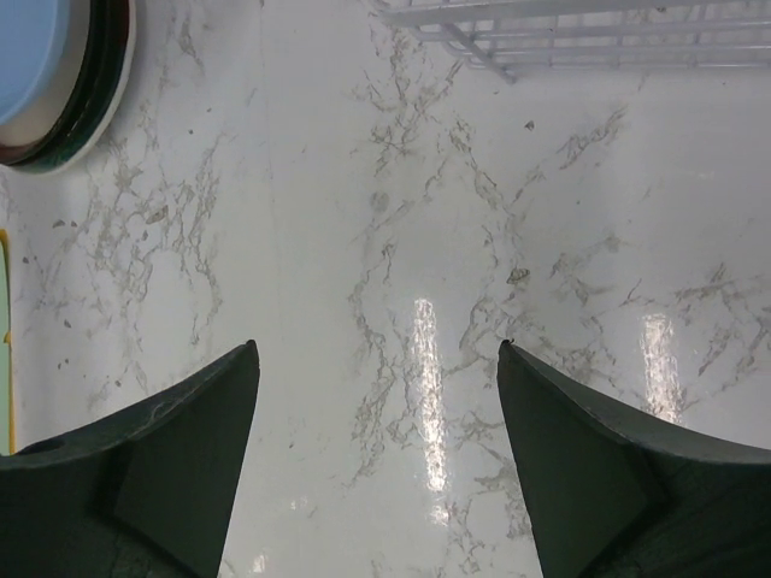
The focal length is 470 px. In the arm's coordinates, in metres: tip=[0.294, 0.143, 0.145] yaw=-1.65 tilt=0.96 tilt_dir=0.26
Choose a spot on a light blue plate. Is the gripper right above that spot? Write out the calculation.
Light blue plate: pixel (33, 24)
Where the gripper would land: (477, 330)
Error right in the picture ≈ -0.326 m
Error up in the picture ≈ 0.229 m
Picture right, in the arm's axes = (cos(yaw), sin(yaw)) = (cos(-1.65), sin(-1.65)) = (-0.079, -0.997)
Picture up, in the arm's axes = (-sin(yaw), cos(yaw)) = (0.997, -0.079)
Move = error right × picture right + error up × picture up = -0.326 × (-0.079, -0.997) + 0.229 × (0.997, -0.079) = (0.254, 0.307) m
Goal = tip + move = (0.294, 0.143) + (0.254, 0.307) = (0.548, 0.450) m
Distance to move = √(0.254² + 0.307²) = 0.398 m
Lined up (within 0.02 m)? 0.398 ≥ 0.02, so no
